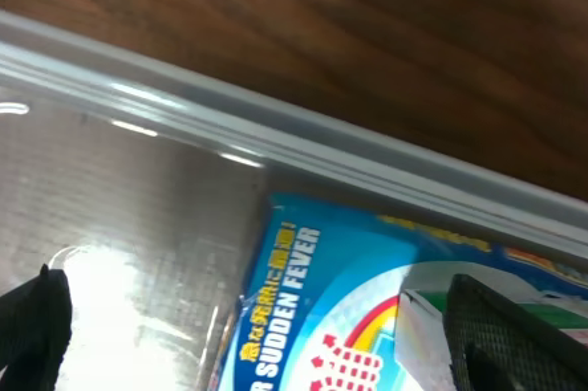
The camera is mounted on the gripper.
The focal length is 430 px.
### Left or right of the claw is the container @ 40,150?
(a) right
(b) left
b

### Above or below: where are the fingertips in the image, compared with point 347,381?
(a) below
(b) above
b

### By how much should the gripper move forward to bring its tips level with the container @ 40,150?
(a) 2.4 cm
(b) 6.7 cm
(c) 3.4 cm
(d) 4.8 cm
b

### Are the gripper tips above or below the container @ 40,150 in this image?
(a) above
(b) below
b

